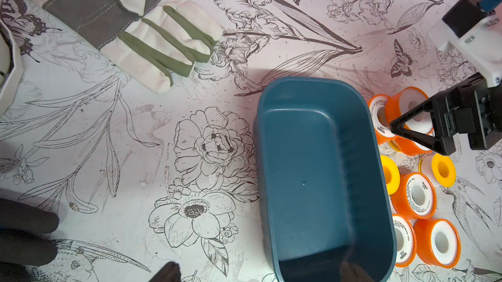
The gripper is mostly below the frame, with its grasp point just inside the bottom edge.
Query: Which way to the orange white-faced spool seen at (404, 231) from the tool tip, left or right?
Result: Right.
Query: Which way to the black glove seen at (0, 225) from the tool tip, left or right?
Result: Left.
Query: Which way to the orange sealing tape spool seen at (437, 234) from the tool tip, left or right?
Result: Right.
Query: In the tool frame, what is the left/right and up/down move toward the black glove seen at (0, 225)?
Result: 24.2 centimetres to the left / 6.2 centimetres down.
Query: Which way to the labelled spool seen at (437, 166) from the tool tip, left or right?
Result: Right.
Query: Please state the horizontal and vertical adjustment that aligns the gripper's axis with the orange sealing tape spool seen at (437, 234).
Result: 28.9 centimetres to the right / 19.5 centimetres down.
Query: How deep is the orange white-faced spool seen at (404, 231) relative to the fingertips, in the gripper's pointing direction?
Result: 18.8 centimetres.
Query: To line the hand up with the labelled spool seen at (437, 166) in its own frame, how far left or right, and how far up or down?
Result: 30.6 centimetres to the right / 11.2 centimetres down.
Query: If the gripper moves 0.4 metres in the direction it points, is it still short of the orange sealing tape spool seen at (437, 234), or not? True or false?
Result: False.
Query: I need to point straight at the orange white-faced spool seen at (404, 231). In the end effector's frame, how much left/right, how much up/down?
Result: 21.6 centimetres to the right / 16.9 centimetres down.
